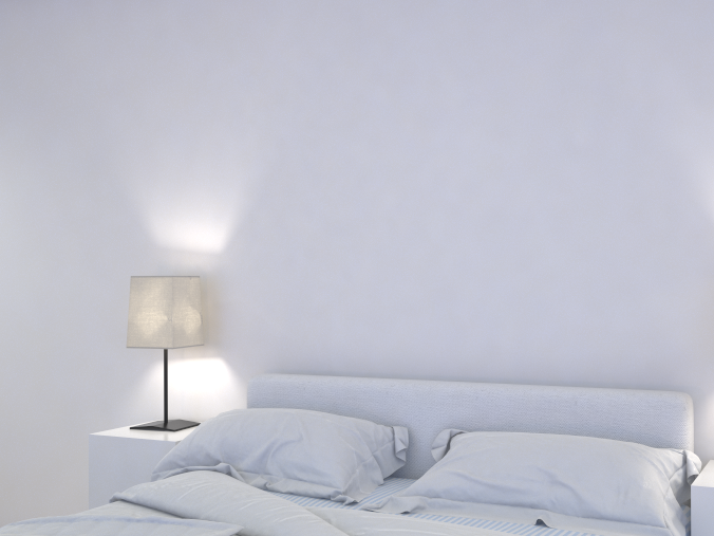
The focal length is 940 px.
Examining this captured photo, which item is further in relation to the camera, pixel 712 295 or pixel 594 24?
pixel 594 24

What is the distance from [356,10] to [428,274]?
40.1 inches

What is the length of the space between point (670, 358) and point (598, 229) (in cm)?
47

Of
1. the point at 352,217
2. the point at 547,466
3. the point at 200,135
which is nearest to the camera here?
the point at 547,466

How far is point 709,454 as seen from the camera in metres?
2.85

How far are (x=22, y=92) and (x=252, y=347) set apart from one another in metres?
1.64

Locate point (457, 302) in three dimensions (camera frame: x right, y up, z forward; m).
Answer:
(0.35, -0.12, 3.26)

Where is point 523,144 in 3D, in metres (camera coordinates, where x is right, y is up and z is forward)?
(0.57, 0.42, 3.15)

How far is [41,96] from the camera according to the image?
166 inches

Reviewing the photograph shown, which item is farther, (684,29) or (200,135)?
(200,135)

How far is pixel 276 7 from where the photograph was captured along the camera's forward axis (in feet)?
11.9

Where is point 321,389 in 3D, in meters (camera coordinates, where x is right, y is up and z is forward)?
(-0.12, -0.43, 3.32)

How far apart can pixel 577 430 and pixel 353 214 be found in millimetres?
1154

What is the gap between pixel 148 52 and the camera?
393 cm

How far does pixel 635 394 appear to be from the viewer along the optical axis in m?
2.81

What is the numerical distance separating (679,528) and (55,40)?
324 centimetres

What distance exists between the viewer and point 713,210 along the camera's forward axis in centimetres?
286

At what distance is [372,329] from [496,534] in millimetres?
1315

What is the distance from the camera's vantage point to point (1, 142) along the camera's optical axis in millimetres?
4326

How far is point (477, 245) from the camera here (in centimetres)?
323

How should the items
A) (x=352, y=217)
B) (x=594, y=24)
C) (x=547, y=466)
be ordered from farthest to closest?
(x=352, y=217)
(x=594, y=24)
(x=547, y=466)

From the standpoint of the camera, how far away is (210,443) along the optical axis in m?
3.11

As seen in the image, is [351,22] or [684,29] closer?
[684,29]
